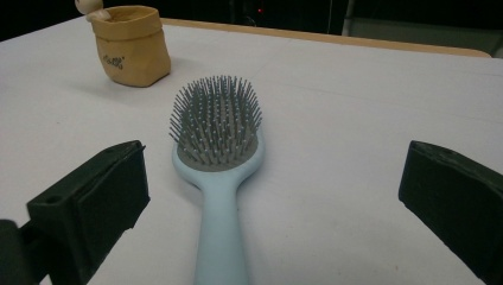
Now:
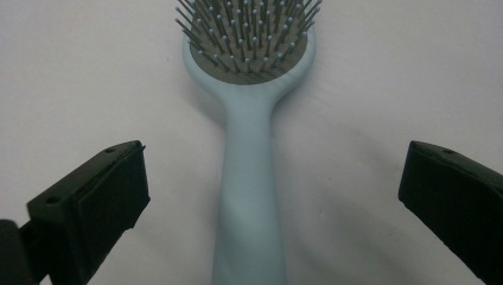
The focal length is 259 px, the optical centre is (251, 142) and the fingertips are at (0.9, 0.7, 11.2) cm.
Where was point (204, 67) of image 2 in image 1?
[187, 163]
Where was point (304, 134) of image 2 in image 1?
[263, 206]
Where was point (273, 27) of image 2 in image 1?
[233, 131]
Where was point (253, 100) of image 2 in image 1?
[222, 181]
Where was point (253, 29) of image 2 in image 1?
[219, 134]
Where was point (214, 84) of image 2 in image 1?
[193, 173]
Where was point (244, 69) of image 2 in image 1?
[215, 161]
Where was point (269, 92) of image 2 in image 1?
[234, 175]
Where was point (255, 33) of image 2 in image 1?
[221, 136]
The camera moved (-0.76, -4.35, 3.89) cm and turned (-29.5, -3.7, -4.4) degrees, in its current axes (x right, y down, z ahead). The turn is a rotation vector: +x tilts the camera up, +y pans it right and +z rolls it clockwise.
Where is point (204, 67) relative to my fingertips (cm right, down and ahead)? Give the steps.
Same point in image 1: (187, 163)
Lens distortion: small
Without the rotation = (187, 163) rotated by (29.5, 3.7, 4.4) degrees = (203, 18)
Disparity in y = 18 − 67 = -49 px
Pixels from centre = 18 − 142 = -124 px
Depth = (focal length × move down − pixels from centre × move ahead) ÷ disparity = (259 × (-4.35) − (-124) × 3.89) ÷ (-49) = (-1126.65 − (-482.36)) ÷ (-49) = -644.29 ÷ (-49) = 13.1 cm
Right of the camera = (x − centre x) × depth ÷ focal length = (204 − 251) × 13.1 ÷ 259 = -2.4 cm
Down from the camera = (y − centre y) × depth ÷ focal length = (67 − 142) × 13.1 ÷ 259 = -3.8 cm
From the fingertips = (right, down, depth) − fingertips = (-2.4, -3.8, 13.1) − (0.9, 0.7, 11.2) = (-3.3, -4.5, 1.9) cm
Between the fingers? no
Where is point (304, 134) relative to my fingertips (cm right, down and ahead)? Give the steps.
Same point in image 1: (263, 206)
Lens distortion: small
Without the rotation = (263, 206) rotated by (29.5, 3.7, 4.4) degrees = (281, 71)
Disparity in y = 71 − 134 = -63 px
Pixels from centre = 71 − 142 = -71 px
Depth = (focal length × move down − pixels from centre × move ahead) ÷ disparity = (259 × (-4.35) − (-71) × 3.89) ÷ (-63) = (-1126.65 − (-276.19)) ÷ (-63) = -850.46 ÷ (-63) = 13.5 cm
Right of the camera = (x − centre x) × depth ÷ focal length = (304 − 251) × 13.5 ÷ 259 = 2.8 cm
Down from the camera = (y − centre y) × depth ÷ focal length = (134 − 142) × 13.5 ÷ 259 = -0.4 cm
From the fingertips = (right, down, depth) − fingertips = (2.8, -0.4, 13.5) − (0.9, 0.7, 11.2) = (1.9, -1.1, 2.3) cm
Between the fingers? no
